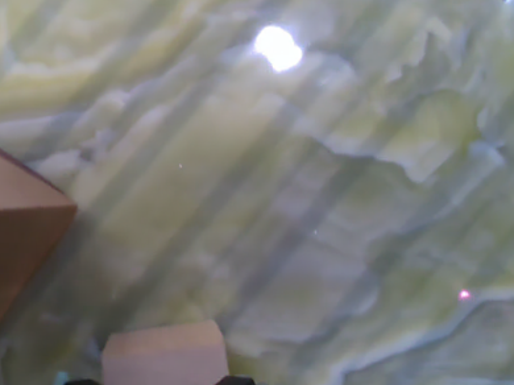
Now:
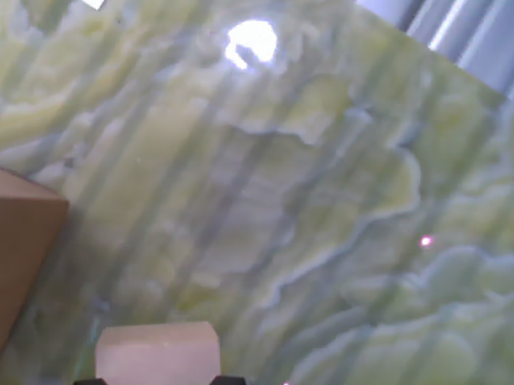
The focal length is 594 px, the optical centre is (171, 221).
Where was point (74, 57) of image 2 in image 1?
[117, 13]
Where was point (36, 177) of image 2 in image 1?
[38, 166]
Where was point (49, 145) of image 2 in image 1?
[63, 126]
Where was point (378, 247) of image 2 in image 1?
[487, 337]
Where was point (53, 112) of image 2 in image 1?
[76, 82]
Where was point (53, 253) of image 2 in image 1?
[44, 272]
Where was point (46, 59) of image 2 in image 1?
[79, 10]
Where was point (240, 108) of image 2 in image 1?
[329, 118]
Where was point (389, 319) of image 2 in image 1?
out of view
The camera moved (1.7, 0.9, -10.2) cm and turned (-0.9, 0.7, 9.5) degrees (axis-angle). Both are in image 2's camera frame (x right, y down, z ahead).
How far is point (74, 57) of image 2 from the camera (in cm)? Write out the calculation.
In image 1: (117, 13)
Lens distortion: small
Corrected for the turn = (117, 13) rotated by (0.9, -0.7, -9.5) degrees = (75, 15)
Shift in y = 15 − 57 = -42 px
Pixels from centre = 15 − 221 = -206 px
Depth = (focal length × move down − pixels from centre × move ahead) ÷ shift = (594 × 0.9 − (-206) × (-10.2)) ÷ (-42) = (534.6 − 2101.2) ÷ (-42) = -1566.6 ÷ (-42) = 37.3 cm
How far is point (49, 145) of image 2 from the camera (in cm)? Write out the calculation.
In image 1: (63, 126)
Lens distortion: small
Corrected for the turn = (63, 126) rotated by (0.9, -0.7, -9.5) degrees = (40, 136)
Shift in x = 40 − 49 = -9 px, too small to triangulate
Depth by eye ≈ 37.8 cm
